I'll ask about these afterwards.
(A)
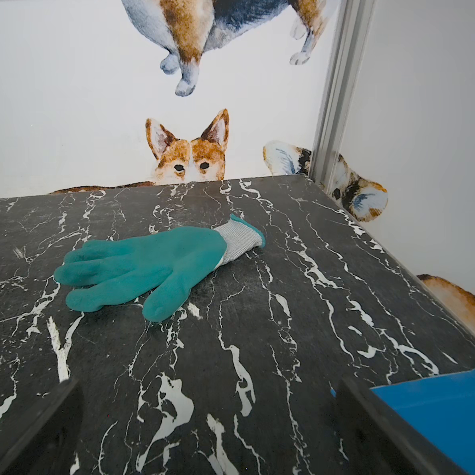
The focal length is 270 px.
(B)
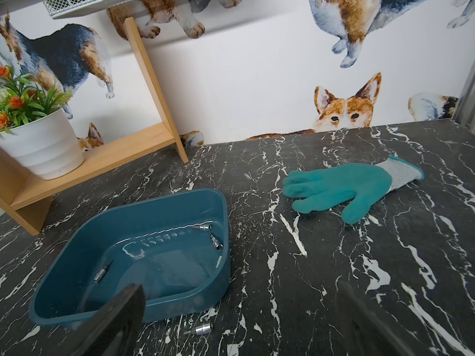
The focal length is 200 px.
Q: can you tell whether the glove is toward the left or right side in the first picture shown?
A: Left.
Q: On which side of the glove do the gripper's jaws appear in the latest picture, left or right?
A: Left.
